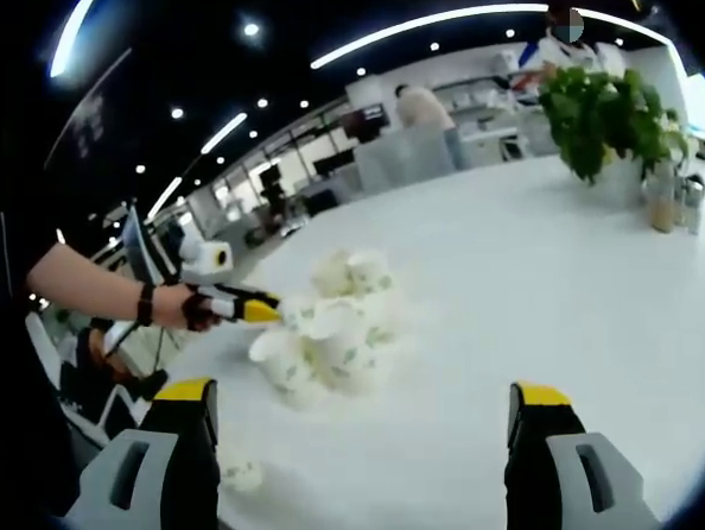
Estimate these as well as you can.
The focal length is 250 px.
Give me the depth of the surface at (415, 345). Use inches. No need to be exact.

I'd estimate 11 inches.

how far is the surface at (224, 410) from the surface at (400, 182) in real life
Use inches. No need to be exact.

43 inches or so.

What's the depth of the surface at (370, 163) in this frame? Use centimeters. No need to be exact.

About 113 centimeters from the camera.

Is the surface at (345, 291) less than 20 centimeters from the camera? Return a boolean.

false

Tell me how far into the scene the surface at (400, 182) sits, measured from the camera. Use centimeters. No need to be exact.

Depth: 110 centimeters.

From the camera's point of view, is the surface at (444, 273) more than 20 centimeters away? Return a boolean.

true

